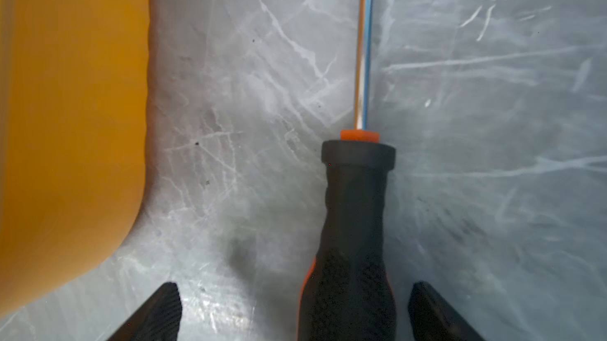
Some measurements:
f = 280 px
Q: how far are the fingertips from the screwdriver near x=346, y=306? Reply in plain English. Right now, the screwdriver near x=346, y=306 is 2.1 cm from the gripper tips.
